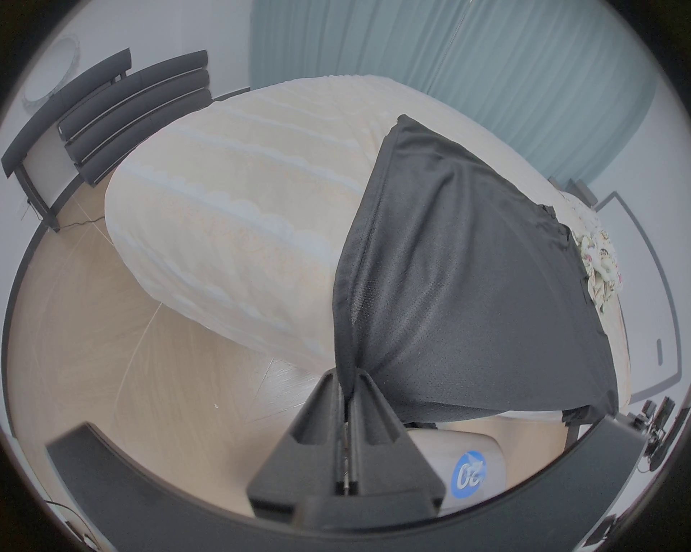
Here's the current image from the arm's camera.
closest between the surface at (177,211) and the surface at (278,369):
The surface at (177,211)
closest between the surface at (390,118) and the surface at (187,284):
The surface at (187,284)
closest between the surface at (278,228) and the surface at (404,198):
The surface at (278,228)
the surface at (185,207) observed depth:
12 centimetres
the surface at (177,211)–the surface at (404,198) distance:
19 centimetres
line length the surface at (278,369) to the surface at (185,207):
45 centimetres
